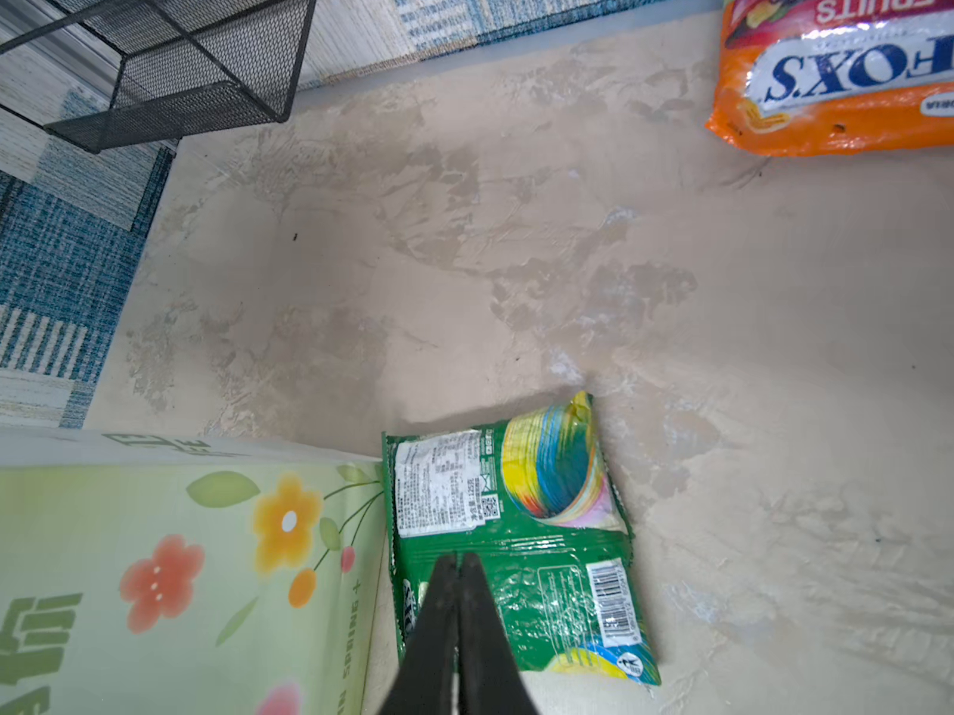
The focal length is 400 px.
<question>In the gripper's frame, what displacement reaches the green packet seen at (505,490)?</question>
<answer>3.0 centimetres right / 8.1 centimetres down / 11.0 centimetres forward</answer>
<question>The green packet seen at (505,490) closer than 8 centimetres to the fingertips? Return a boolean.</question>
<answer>False</answer>
